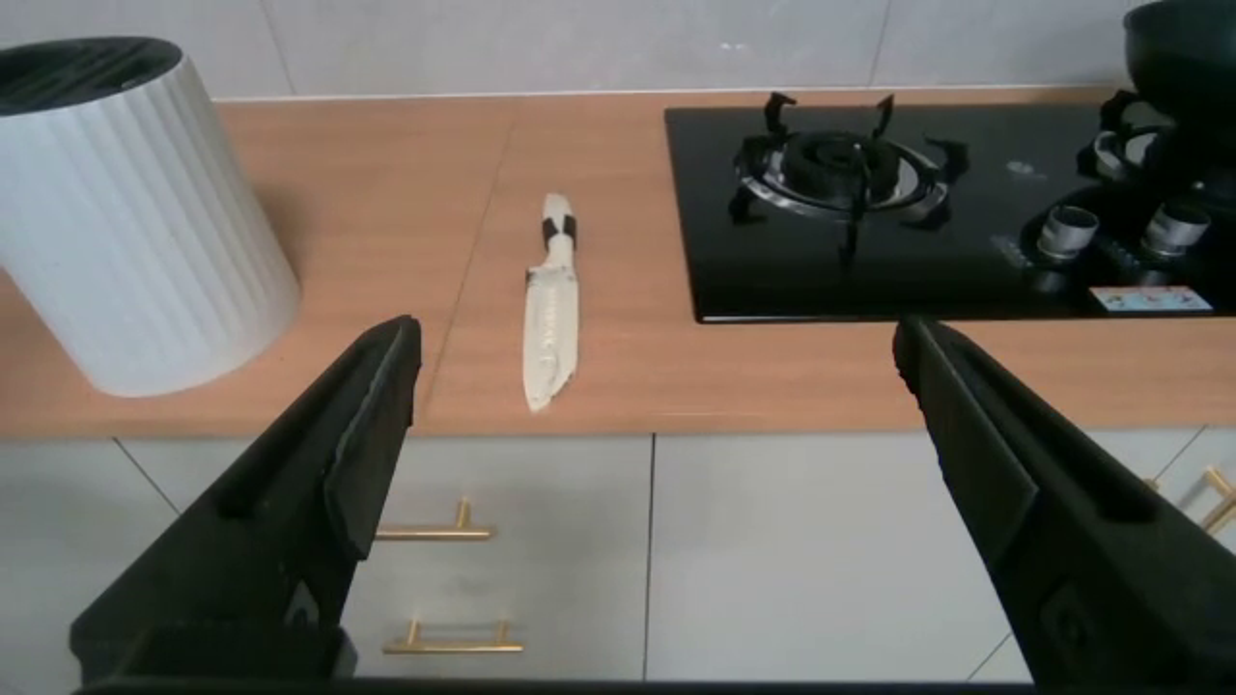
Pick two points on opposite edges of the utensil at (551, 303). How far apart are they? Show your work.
True span ≈ 4.1 cm
Opposite edges: (525, 302), (575, 304)
Span in pixels = √((575 − 525)² + (304 − 302)²) = 50 px
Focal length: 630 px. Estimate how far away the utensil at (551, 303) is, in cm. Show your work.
Depth = focal length × true span ÷ span in pixels = 630 × 4.1 ÷ 50 = 51.7 cm
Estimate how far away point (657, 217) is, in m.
0.616
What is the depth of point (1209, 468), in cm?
50.0
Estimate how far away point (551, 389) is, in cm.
44.6
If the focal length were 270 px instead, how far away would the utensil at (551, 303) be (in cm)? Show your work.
Depth = focal length × true span ÷ span in pixels = 270 × 4.1 ÷ 50 = 22.1 cm
